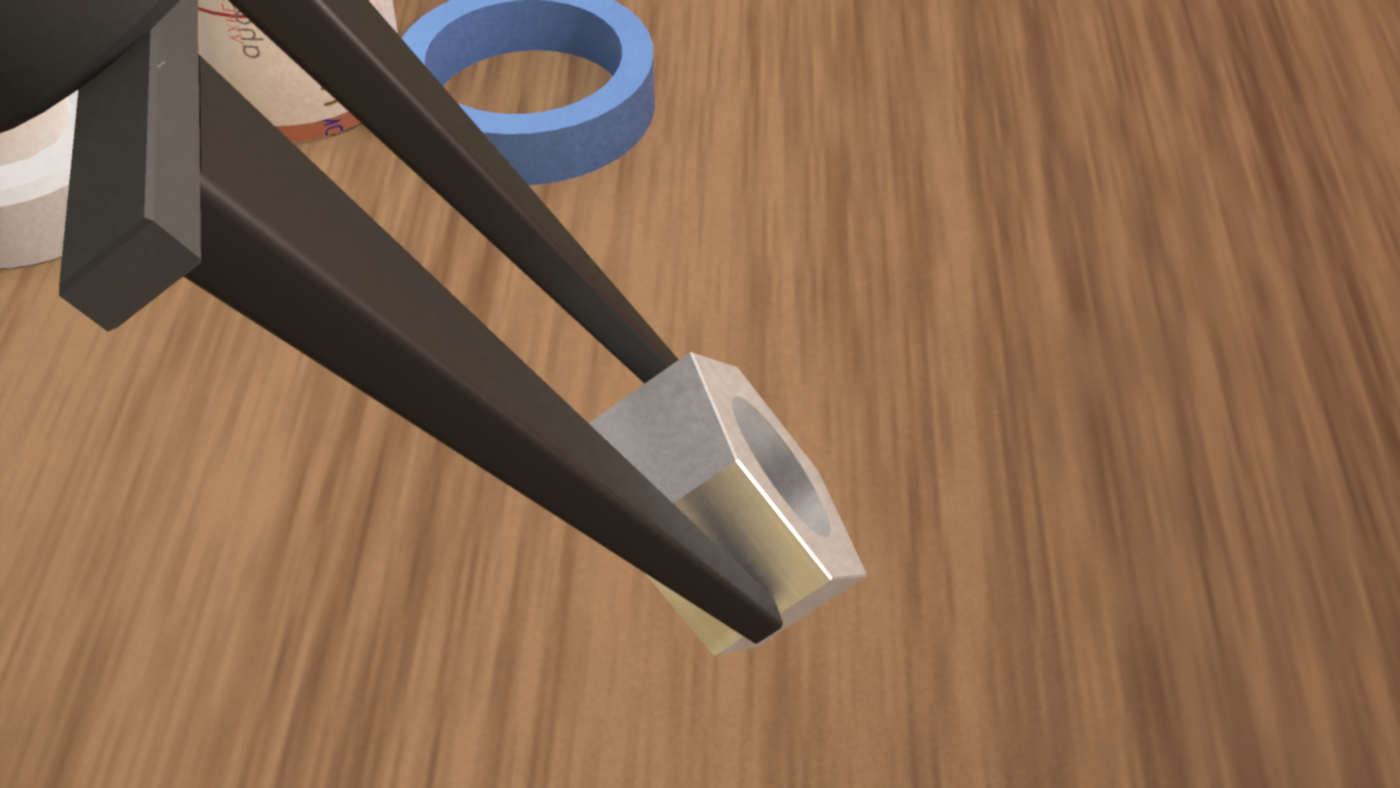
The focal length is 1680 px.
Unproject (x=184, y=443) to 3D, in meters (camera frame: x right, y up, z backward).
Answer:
(-0.166, -0.016, -0.541)

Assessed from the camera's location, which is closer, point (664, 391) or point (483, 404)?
point (483, 404)

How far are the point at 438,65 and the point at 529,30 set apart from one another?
4.3cm

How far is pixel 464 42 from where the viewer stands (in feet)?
2.216

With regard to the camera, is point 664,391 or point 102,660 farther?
point 102,660

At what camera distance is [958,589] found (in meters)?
0.497

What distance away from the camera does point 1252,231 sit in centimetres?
60.8

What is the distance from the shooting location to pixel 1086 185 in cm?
62.7

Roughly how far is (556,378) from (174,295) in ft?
0.469

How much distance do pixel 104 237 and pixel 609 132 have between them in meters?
0.502

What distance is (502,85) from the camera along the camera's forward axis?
2.213ft

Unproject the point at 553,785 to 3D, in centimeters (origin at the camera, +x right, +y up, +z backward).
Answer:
(-3.9, -10.5, -45.2)

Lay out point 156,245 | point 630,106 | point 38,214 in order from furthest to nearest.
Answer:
point 630,106
point 38,214
point 156,245

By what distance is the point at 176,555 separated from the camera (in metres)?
0.509

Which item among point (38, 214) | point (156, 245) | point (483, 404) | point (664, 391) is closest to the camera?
point (156, 245)

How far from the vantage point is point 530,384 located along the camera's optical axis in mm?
192

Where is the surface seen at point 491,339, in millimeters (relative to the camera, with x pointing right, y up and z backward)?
(-23, 6, -189)

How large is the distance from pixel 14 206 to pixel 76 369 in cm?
6.3

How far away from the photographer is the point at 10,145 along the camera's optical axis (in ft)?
1.908

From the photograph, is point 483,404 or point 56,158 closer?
point 483,404

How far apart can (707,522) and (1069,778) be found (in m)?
0.258

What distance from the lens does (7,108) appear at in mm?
157

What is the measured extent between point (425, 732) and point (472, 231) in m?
0.212
